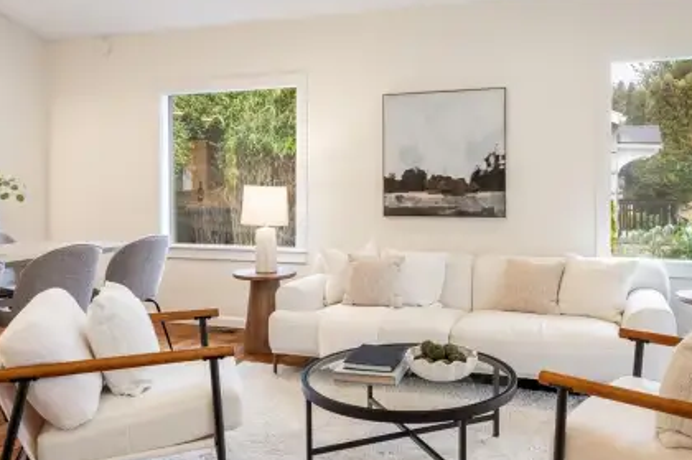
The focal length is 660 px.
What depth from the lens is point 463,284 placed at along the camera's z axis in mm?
4509

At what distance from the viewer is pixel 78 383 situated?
2.29m

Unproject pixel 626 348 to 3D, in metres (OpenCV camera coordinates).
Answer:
(1.52, 0.64, 3.46)

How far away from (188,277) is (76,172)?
1508 mm

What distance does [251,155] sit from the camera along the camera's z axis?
585cm

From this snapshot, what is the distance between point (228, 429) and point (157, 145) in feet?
13.2

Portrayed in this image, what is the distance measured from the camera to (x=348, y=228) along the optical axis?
530 centimetres

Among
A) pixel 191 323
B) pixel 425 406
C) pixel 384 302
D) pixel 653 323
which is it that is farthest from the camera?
pixel 191 323

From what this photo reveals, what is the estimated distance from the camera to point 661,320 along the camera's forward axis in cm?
344

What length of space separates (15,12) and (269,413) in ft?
14.7

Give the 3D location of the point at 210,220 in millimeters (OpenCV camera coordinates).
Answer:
(-1207, -85, 5988)

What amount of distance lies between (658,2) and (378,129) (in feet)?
7.08

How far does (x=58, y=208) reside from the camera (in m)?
6.46

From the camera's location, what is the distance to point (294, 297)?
434 cm

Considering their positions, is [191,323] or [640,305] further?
[191,323]

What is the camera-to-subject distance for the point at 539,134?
468 cm

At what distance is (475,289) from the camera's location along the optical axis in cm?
448

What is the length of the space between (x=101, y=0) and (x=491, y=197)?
139 inches

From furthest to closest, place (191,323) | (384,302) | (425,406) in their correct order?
(191,323) → (384,302) → (425,406)

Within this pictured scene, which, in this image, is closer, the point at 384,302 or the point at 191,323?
the point at 384,302

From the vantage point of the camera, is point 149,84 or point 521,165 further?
point 149,84

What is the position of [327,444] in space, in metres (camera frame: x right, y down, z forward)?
(-0.09, 1.01, 3.08)

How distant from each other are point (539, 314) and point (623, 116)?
63.5 inches
